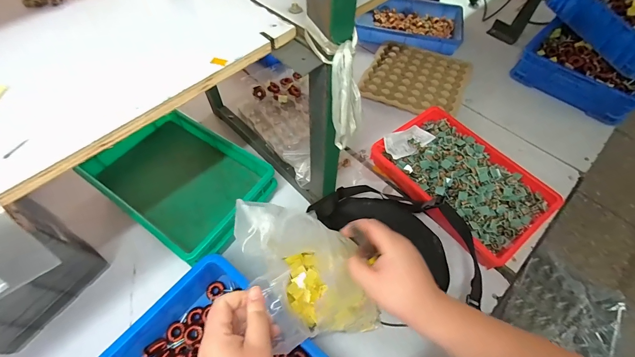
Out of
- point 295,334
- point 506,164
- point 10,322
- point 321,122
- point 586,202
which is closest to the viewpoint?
point 295,334

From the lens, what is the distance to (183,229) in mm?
629

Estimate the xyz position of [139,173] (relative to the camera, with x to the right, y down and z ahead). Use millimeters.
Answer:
(-419, -12, 693)

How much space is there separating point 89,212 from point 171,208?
0.848ft

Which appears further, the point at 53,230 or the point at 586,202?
the point at 586,202

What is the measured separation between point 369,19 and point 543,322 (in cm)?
121.3

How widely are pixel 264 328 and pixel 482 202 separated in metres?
0.55

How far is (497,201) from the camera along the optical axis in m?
0.65

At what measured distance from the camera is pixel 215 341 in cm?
27.1

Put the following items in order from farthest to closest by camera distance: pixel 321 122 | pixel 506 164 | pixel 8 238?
pixel 506 164 > pixel 321 122 > pixel 8 238

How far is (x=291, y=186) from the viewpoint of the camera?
0.73 meters

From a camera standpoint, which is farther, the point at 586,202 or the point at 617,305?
the point at 586,202

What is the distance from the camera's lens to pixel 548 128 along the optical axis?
1.05m

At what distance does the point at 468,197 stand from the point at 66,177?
0.94 m

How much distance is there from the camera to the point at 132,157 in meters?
0.71

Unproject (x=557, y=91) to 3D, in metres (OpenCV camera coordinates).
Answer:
(0.781, -0.282, 0.955)

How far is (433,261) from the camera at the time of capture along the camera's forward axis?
588 mm

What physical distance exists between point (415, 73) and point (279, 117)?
49.6 centimetres

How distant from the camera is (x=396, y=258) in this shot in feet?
1.11

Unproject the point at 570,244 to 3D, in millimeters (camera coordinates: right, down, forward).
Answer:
(1242, 327, 1445)

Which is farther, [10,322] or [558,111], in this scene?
[558,111]

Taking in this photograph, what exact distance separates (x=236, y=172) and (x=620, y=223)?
7.213 ft

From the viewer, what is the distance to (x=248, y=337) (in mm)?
285
